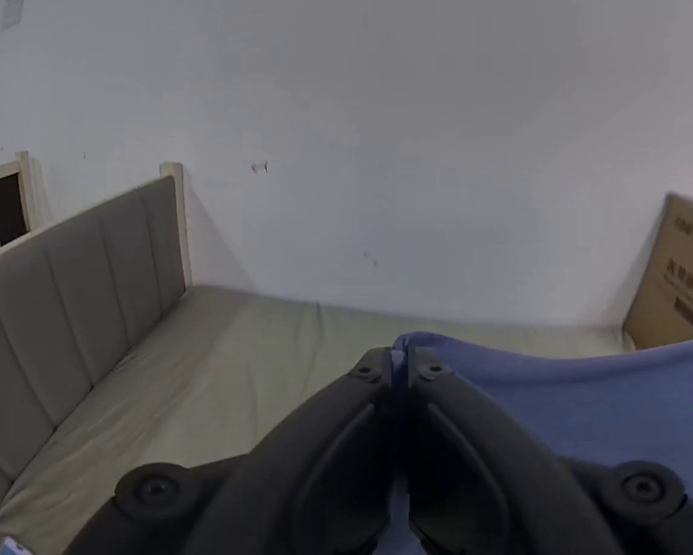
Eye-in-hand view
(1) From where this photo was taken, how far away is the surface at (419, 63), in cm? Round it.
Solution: 71 cm.
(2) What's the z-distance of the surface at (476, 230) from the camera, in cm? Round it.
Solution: Around 89 cm.
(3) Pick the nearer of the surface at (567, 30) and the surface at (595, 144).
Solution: It's the surface at (567, 30).
